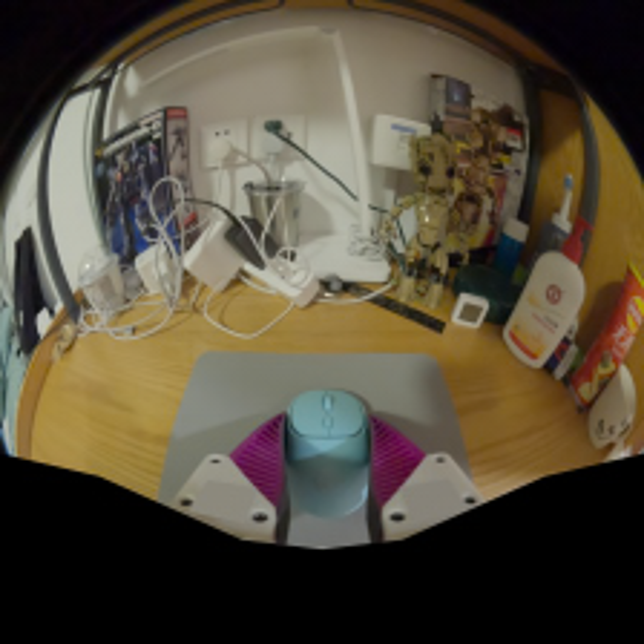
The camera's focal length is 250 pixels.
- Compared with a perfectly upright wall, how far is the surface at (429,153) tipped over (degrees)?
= 2
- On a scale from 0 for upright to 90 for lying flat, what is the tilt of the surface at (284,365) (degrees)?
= 90
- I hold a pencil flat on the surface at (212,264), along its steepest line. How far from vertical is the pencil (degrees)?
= 1
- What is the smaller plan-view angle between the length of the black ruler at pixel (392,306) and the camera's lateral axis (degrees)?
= 35
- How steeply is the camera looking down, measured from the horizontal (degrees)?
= 42
